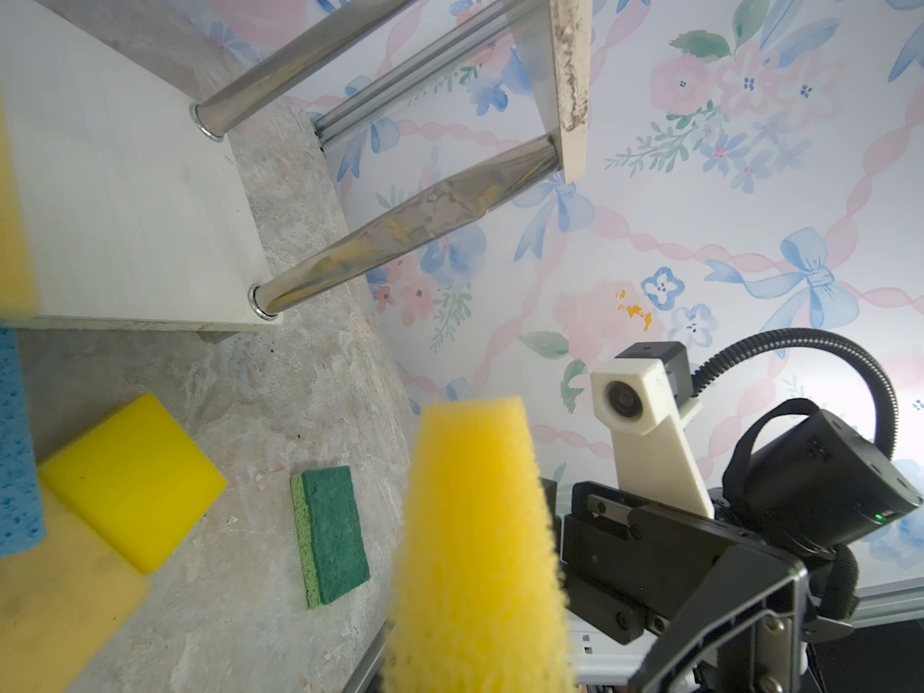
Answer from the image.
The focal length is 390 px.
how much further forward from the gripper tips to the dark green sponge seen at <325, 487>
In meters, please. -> Around 0.243m
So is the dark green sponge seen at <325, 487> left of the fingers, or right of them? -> Left
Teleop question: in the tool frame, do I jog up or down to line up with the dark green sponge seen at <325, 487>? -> Down
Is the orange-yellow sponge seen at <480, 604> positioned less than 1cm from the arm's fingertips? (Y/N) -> N
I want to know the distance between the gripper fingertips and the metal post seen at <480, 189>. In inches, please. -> Around 9.9in
